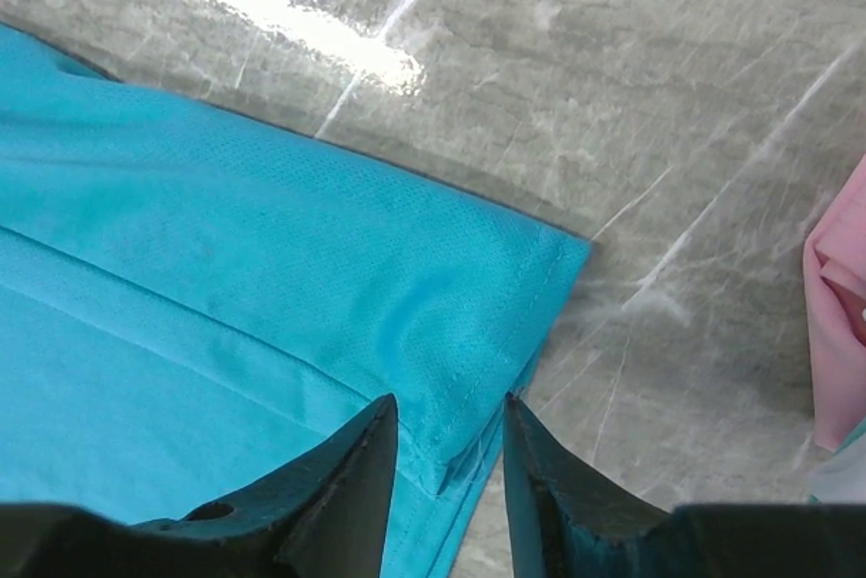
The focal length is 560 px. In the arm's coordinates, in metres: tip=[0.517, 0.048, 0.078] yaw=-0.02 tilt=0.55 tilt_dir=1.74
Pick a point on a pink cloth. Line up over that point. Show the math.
Pink cloth: at (861, 243)
Going straight down, the gripper lands at: (470, 347)
Error right in the image ≈ 0.113 m
Error up in the image ≈ 0.040 m
Image right, in the arm's axes = (cos(yaw), sin(yaw)) = (cos(-0.02), sin(-0.02)) = (1.000, -0.020)
Image up, in the arm's axes = (-sin(yaw), cos(yaw)) = (0.020, 1.000)
Move = error right * image right + error up * image up = 0.113 * (1.000, -0.020) + 0.040 * (0.020, 1.000) = (0.114, 0.038) m
Target = tip + move = (0.517, 0.048) + (0.114, 0.038) = (0.631, 0.086) m
Length of the move = sqrt(0.114^2 + 0.038^2) = 0.120 m
Lined up before the move (within 0.02 m)? 0.120 >= 0.02, so no
